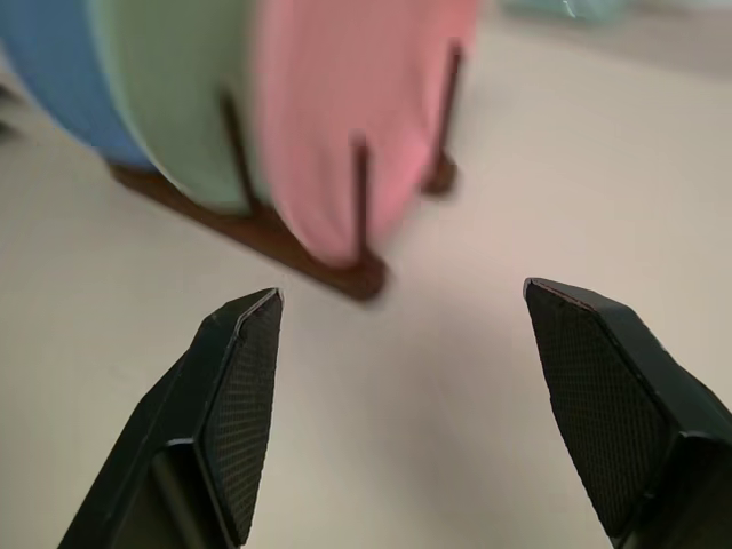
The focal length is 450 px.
Distance of the surface at (291, 220) relative to the surface at (528, 294)?
4.3 inches.
Which of these two is further from the camera: the surface at (291, 220), the surface at (528, 294)?
The surface at (291, 220).
please estimate depth for the surface at (626, 356)
2.6 inches.
